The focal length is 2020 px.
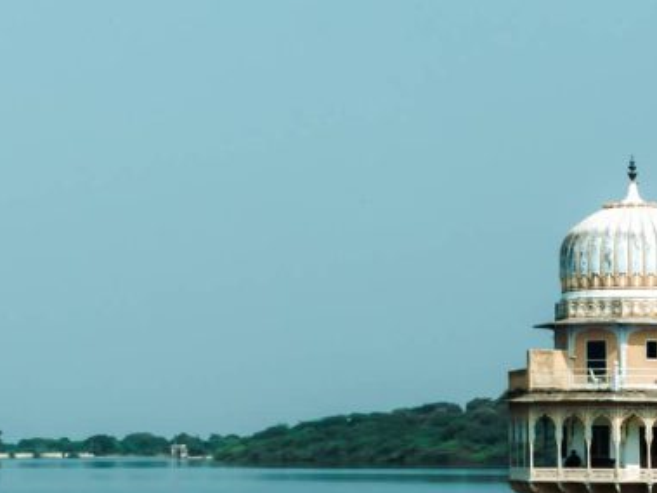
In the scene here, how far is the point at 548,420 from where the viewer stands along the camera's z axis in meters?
79.4

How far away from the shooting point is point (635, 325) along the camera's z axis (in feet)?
261

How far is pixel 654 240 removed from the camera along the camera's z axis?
262 ft

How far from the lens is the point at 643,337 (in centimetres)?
7994

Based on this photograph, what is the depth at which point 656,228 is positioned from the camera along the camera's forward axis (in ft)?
263

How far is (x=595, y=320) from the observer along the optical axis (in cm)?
7898
